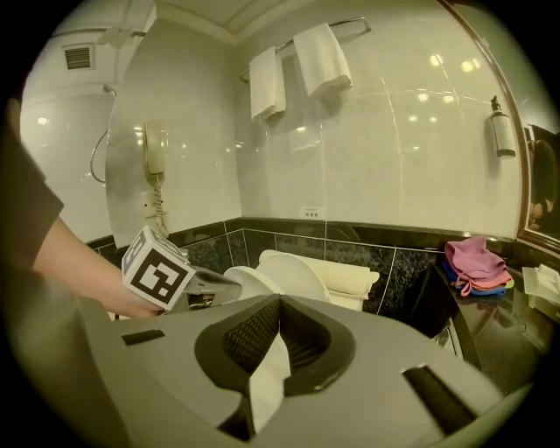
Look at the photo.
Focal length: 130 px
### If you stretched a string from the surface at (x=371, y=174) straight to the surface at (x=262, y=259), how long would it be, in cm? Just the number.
50.2

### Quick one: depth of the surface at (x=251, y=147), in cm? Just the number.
55.6

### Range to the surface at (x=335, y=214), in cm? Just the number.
41.9

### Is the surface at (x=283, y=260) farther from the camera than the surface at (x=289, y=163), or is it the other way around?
surface at (x=289, y=163)

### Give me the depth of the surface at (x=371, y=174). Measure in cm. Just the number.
32.4

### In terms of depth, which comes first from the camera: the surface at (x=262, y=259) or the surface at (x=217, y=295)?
surface at (x=217, y=295)

